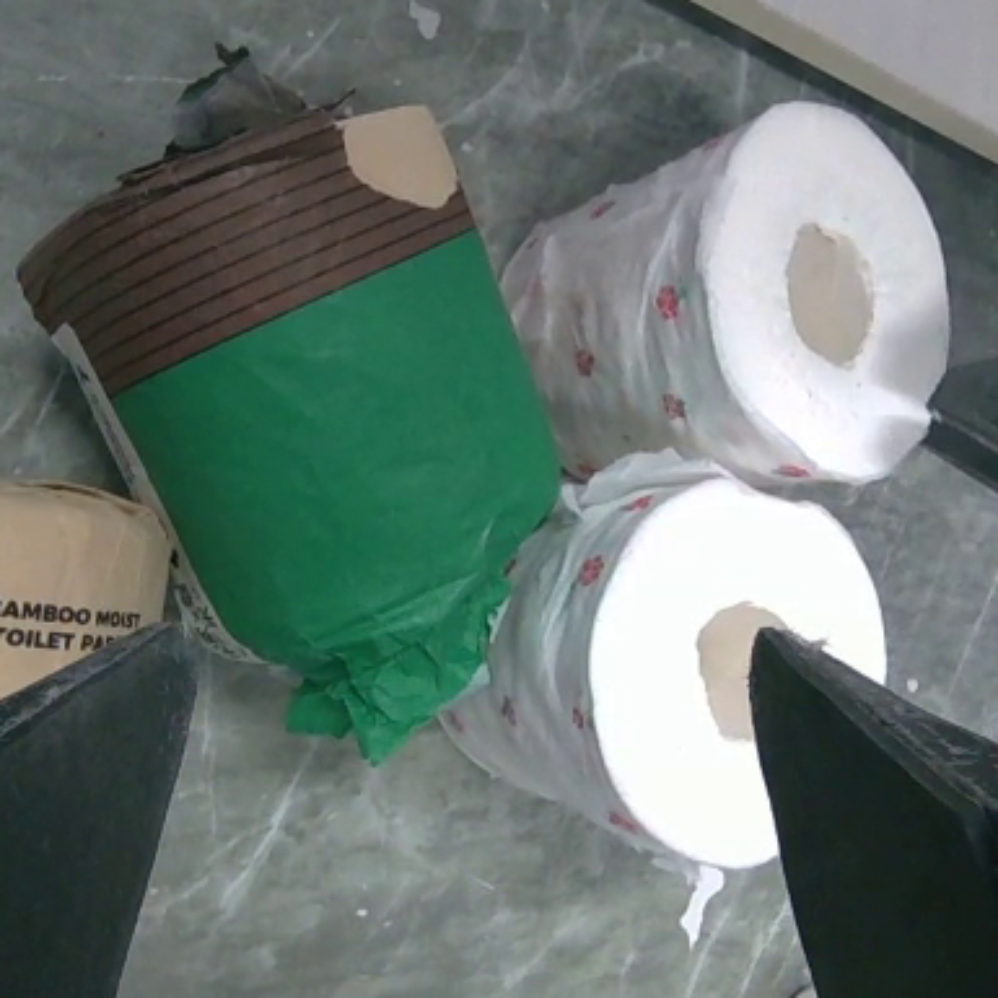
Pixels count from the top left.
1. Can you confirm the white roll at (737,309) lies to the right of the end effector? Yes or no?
yes
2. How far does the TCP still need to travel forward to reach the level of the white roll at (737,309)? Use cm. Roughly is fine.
15
